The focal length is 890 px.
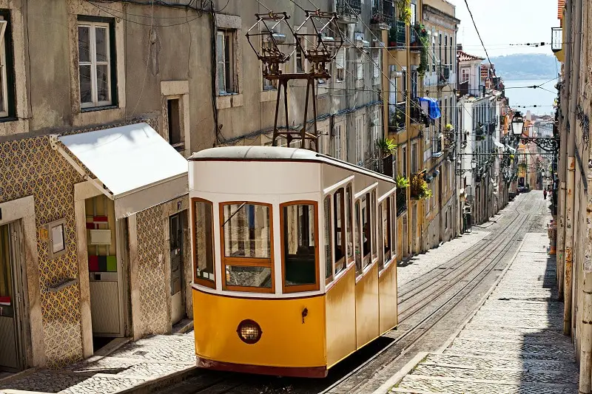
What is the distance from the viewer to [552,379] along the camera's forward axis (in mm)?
9859

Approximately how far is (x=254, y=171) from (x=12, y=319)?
10.6ft

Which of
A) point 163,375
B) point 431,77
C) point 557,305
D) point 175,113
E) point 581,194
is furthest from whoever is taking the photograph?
point 431,77

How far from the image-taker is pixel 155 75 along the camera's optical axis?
13.3 meters

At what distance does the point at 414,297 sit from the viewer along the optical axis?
2177 cm

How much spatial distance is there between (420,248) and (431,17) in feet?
35.6

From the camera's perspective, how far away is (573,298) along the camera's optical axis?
1363 centimetres

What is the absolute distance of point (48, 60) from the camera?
408 inches

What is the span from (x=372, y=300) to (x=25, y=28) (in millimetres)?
5462

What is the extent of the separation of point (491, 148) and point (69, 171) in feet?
184

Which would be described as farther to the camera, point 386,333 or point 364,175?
point 386,333

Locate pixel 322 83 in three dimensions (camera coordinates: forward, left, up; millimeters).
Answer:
(23156, -687, 2960)

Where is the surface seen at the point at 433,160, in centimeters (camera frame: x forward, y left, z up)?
(4041, -626, 169)

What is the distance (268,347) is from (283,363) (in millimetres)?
232

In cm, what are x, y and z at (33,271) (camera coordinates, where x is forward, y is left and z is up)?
(986, 292, -83)

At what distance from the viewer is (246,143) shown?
17.0m

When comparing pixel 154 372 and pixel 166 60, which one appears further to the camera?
pixel 166 60

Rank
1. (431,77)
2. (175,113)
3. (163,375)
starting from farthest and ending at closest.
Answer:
(431,77)
(175,113)
(163,375)

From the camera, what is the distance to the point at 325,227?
366 inches

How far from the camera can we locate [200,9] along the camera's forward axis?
582 inches

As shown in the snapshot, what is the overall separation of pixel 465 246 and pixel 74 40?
31766 millimetres

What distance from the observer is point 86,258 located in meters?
11.2

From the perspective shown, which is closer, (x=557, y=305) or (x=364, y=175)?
(x=364, y=175)
